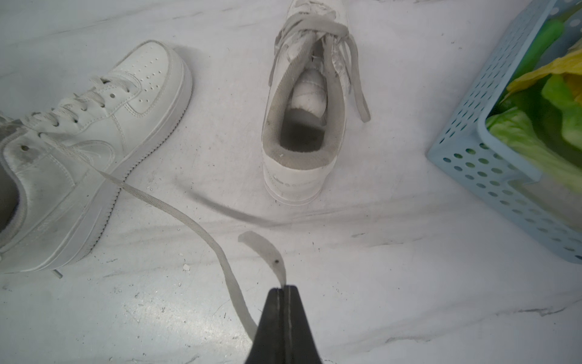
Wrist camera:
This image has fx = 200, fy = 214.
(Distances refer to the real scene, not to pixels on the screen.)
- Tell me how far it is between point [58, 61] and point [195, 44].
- Roughly 8.1in in a straight line.
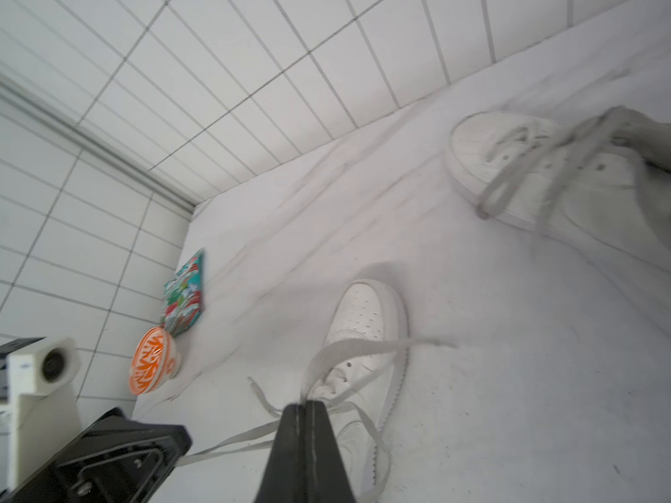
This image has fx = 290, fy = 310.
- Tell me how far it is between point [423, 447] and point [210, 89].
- Roughly 22.4in in a straight line.
